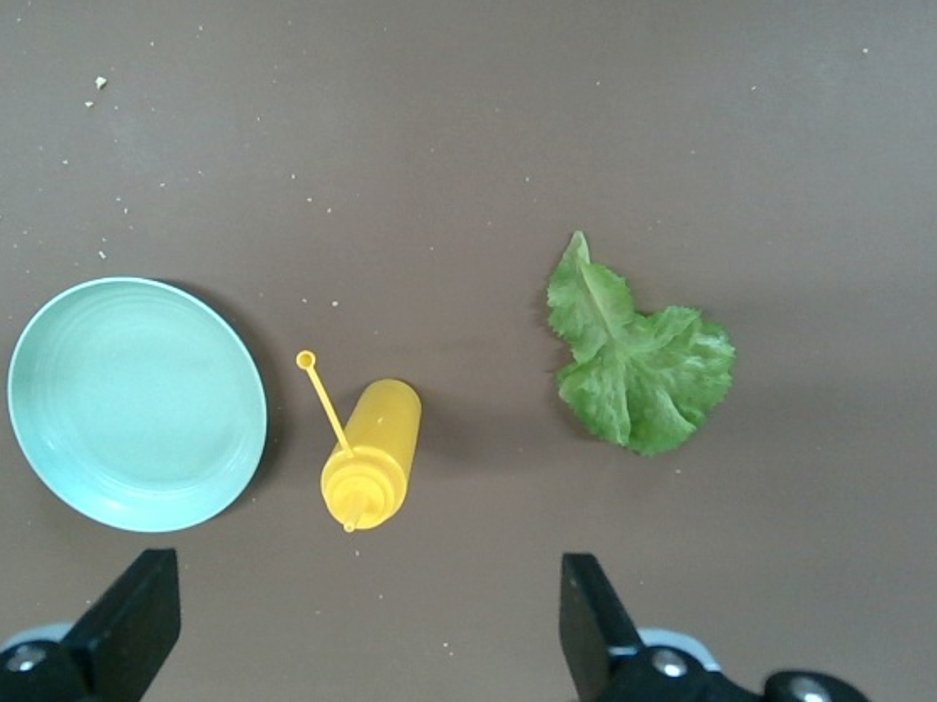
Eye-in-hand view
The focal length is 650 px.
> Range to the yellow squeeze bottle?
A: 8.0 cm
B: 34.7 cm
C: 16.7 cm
B
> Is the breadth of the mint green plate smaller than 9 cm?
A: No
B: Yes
A
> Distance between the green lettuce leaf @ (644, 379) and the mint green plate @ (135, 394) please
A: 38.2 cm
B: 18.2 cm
A
